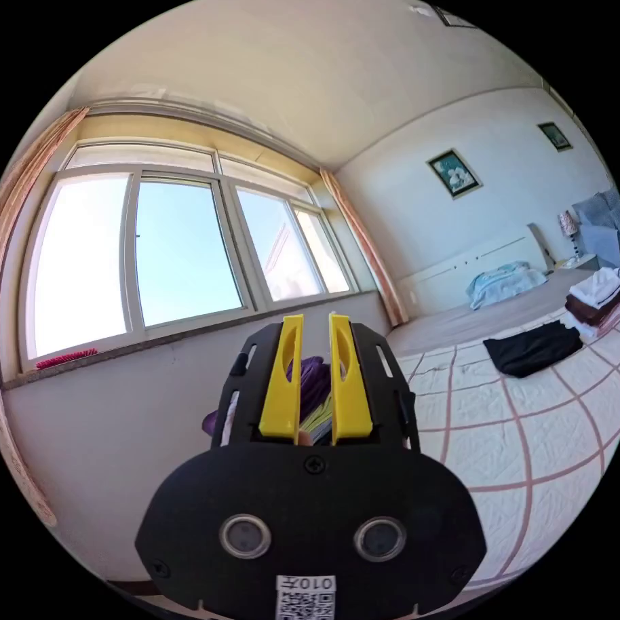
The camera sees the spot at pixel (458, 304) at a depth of 1.626 m.
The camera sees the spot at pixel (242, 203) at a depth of 1.471 m.
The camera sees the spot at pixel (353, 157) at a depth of 2.086 m.
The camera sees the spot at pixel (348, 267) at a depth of 2.186 m.
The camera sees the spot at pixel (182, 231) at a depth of 0.985 m.
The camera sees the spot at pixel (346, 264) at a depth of 2.185 m.
